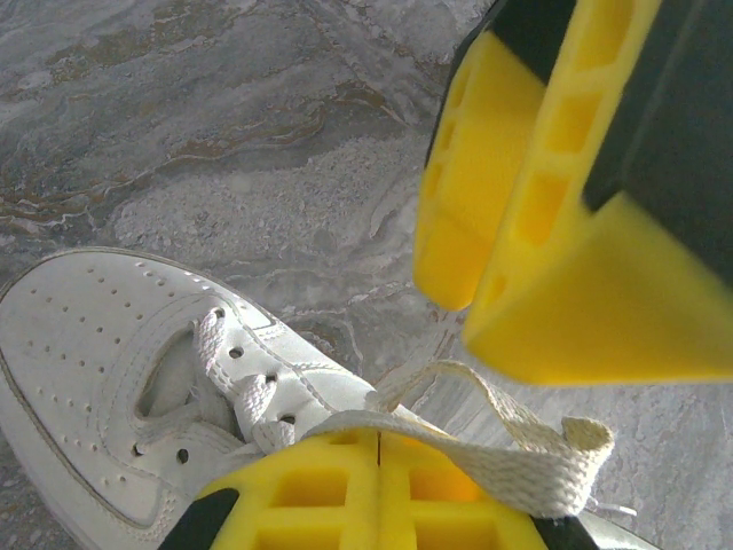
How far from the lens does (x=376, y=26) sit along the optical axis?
29.8 cm

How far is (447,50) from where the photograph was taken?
296 millimetres

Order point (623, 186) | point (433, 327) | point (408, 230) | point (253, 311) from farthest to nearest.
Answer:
1. point (408, 230)
2. point (433, 327)
3. point (253, 311)
4. point (623, 186)

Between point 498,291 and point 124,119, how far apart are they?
25.3cm

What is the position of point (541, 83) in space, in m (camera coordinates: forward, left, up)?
(0.104, -0.039, 0.045)

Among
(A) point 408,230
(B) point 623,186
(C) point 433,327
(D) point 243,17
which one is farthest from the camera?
(D) point 243,17

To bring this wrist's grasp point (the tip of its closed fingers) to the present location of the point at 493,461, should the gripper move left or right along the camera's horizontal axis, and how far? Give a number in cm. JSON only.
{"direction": "right", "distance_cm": 1.7}

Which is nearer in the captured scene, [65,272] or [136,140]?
[65,272]

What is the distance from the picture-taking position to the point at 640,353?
0.059 meters

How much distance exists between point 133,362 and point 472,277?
0.317ft

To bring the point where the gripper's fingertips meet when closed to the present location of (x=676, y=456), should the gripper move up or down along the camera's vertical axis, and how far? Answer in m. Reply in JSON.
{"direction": "down", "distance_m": 0.046}

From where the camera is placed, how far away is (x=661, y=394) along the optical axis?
0.693 feet

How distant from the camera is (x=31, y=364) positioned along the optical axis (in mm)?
137

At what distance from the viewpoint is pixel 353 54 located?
285mm

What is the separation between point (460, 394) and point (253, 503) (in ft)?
0.503

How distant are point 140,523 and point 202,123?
202mm

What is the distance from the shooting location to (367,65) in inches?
11.10

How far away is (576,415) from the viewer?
0.203 metres

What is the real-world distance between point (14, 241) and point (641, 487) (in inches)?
12.06

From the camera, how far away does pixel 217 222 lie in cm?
22.5

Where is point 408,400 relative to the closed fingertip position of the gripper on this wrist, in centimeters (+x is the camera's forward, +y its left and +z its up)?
(10.5, -1.5, -2.0)

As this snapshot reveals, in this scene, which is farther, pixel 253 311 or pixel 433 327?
pixel 433 327

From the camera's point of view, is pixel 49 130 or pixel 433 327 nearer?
pixel 433 327

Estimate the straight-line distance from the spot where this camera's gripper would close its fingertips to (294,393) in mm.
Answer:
36

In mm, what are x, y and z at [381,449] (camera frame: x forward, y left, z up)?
(75, -2, -29)

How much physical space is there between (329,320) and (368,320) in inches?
0.72

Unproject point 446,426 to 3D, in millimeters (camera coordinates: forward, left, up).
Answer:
(195, -32, -66)
